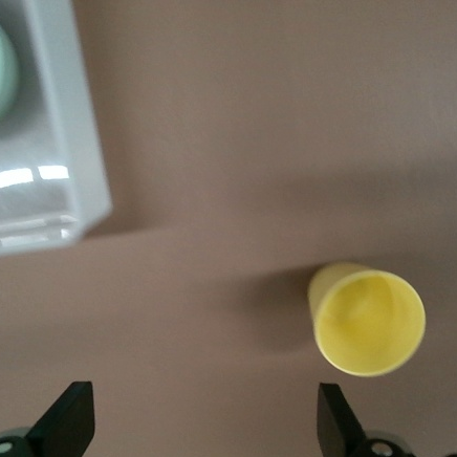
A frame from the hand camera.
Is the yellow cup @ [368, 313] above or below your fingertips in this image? above
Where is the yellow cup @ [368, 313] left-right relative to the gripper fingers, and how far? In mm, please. 128 millimeters right
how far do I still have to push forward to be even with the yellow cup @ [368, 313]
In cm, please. about 18.5 centimeters
